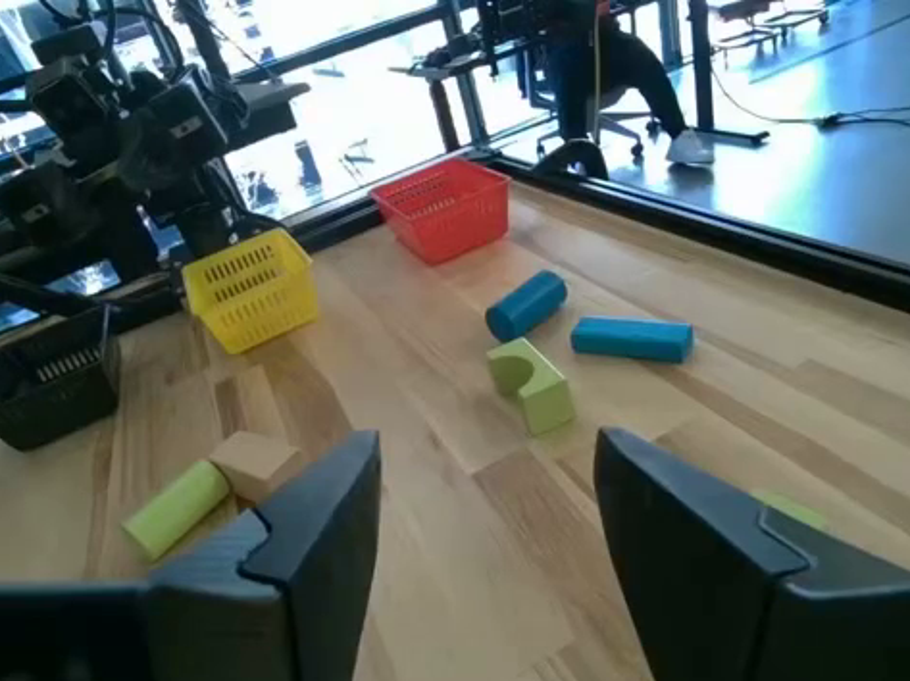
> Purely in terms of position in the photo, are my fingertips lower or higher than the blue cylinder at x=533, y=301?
In the photo, the fingertips appear lower than the blue cylinder at x=533, y=301.
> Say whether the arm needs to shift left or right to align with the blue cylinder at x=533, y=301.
Pretty sure it's right.
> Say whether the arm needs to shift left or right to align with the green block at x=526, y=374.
Pretty sure it's right.
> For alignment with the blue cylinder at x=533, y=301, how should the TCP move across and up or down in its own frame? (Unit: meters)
Move the gripper 0.060 m to the right and 0.076 m down.
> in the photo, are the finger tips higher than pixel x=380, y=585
Yes.
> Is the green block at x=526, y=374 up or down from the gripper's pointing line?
To aim directly at the green block at x=526, y=374, the end effector must shift, in its own frame, down.
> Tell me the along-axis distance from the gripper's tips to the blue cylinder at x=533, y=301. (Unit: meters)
0.353 m or so.
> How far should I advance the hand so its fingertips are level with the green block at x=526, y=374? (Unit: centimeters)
Something like 27.0 cm.
